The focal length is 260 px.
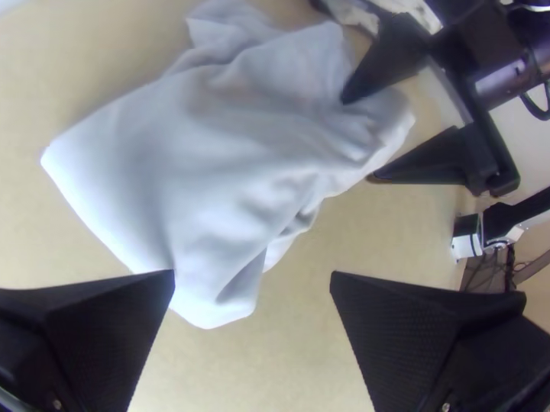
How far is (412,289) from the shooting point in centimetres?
6.7

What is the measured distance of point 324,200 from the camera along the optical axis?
255 mm

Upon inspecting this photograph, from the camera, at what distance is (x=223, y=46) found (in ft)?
0.680

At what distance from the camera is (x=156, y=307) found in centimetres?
8.8

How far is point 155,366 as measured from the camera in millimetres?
146

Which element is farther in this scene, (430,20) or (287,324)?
(430,20)

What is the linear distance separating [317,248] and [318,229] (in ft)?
0.058

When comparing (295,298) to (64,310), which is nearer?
(64,310)

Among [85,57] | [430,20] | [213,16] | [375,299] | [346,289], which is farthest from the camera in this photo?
[430,20]

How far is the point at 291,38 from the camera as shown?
0.187 m

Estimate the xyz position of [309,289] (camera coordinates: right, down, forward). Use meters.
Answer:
(0.032, 0.074, 0.226)

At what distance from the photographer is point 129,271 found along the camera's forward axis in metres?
0.152

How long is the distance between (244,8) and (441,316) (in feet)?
1.122

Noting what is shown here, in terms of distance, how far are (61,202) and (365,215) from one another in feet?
0.943

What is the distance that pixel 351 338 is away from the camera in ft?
0.301

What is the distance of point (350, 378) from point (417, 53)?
31.6 cm

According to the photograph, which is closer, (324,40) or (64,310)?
(64,310)

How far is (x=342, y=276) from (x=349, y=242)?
6.63 inches

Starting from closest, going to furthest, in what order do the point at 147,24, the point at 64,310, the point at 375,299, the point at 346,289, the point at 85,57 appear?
1. the point at 64,310
2. the point at 375,299
3. the point at 346,289
4. the point at 85,57
5. the point at 147,24

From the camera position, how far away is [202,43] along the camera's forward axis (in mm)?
210

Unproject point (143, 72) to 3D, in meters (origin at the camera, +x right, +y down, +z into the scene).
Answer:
(-0.107, -0.114, 0.181)

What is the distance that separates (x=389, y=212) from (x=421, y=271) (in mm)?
118

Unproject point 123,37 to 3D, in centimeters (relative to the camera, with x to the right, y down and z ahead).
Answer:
(-13.3, -15.6, 17.4)
